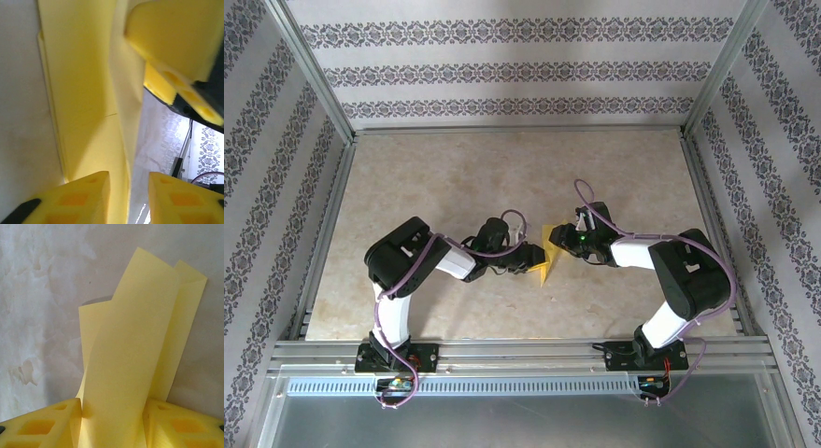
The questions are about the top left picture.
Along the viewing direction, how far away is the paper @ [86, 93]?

The depth at the paper @ [86, 93] is 9.5 centimeters.

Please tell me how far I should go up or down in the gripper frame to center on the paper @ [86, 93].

In end-effector coordinates, the vertical delta from the gripper's pointing axis to the paper @ [86, 93] is 3.9 centimeters up.

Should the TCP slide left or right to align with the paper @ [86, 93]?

With respect to the fingers, the paper @ [86, 93] is located on the left.

